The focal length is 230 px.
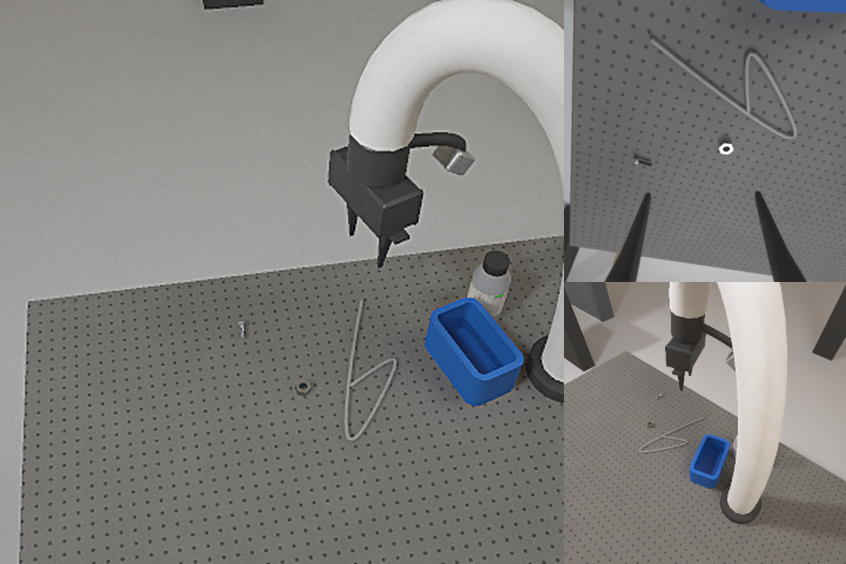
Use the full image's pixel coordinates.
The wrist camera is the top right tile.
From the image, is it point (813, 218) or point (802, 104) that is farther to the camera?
point (813, 218)

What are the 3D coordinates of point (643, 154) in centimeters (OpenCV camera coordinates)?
(-8.2, 1.8, 30.9)

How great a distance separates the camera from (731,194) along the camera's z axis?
365 mm

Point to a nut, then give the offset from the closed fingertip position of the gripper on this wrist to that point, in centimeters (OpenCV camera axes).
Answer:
[727,149], offset (3.0, -1.6, 18.5)

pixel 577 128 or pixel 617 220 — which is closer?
pixel 577 128

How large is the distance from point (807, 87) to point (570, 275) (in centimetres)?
273.9

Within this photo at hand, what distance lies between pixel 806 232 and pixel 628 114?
381 mm

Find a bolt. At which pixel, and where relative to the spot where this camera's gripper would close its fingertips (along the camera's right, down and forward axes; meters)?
[642,162], offset (-0.083, 0.001, 0.190)

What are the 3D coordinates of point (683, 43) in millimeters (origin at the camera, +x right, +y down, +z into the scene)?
(-21, -95, 226)

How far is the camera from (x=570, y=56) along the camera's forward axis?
0.970 metres

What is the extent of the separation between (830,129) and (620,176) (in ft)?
0.943

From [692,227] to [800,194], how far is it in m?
0.191

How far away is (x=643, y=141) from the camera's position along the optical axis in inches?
11.67

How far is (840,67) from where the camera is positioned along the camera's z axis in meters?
0.249

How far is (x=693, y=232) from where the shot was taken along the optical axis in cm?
42.6

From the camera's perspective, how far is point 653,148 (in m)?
0.304

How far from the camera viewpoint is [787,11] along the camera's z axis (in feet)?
0.703

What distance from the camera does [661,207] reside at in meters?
0.379

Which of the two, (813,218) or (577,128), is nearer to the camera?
(577,128)
